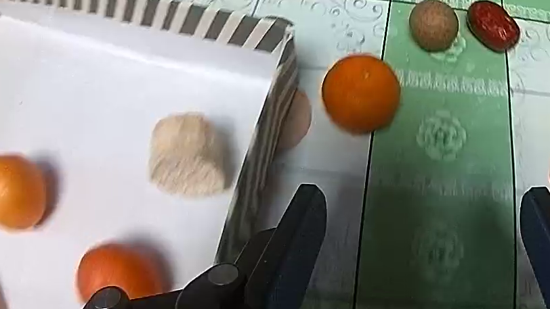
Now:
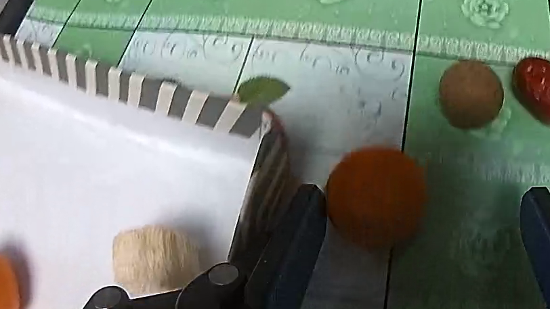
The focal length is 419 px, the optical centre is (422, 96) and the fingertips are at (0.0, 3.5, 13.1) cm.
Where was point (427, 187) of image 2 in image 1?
[400, 91]
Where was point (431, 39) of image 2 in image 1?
out of view
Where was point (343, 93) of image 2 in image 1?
[334, 28]
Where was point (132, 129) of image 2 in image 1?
[167, 58]
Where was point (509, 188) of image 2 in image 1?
[464, 95]
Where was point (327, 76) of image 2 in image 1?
[322, 16]
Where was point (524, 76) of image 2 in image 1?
[475, 13]
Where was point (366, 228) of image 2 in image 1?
[352, 114]
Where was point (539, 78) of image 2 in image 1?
[486, 13]
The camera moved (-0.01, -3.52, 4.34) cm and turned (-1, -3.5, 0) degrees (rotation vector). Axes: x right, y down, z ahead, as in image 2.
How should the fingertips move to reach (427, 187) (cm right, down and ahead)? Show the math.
Match in image 1: (400, 91)
Lens distortion: small
Without the rotation = (400, 91) rotated by (1, 3.5, 0) degrees = (426, 84)
Disparity in y = 84 − 187 = -103 px
Pixels from centre = 84 − 96 = -12 px
Depth = (focal length × move down − pixels from centre × move ahead) ÷ disparity = (419 × (-3.52) − (-12) × 4.34) ÷ (-103) = (-1474.88 − (-52.08)) ÷ (-103) = -1422.8 ÷ (-103) = 13.8 cm
Right of the camera = (x − centre x) × depth ÷ focal length = (427 − 422) × 13.8 ÷ 419 = 0.2 cm
Down from the camera = (y − centre y) × depth ÷ focal length = (187 − 96) × 13.8 ÷ 419 = 3.0 cm
From the fingertips = (right, down, depth) − fingertips = (0.2, 3.0, 13.8) − (0.0, 3.5, 13.1) = (0.2, -0.5, 0.7) cm
Between the fingers? maybe
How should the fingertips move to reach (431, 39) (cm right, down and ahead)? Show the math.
Match in image 1: out of view, so can't triangulate
Estimated depth ≈ 17.0 cm
Right of the camera = (x − centre x) × depth ÷ focal length = (431 − 422) × 17.0 ÷ 419 = 0.4 cm
Down from the camera = (y − centre y) × depth ÷ focal length = (39 − 96) × 17.0 ÷ 419 = -2.3 cm
From the fingertips = (right, down, depth) − fingertips = (0.4, -2.3, 17.0) − (0.0, 3.5, 13.1) = (0.4, -5.8, 3.9) cm
Between the fingers? no
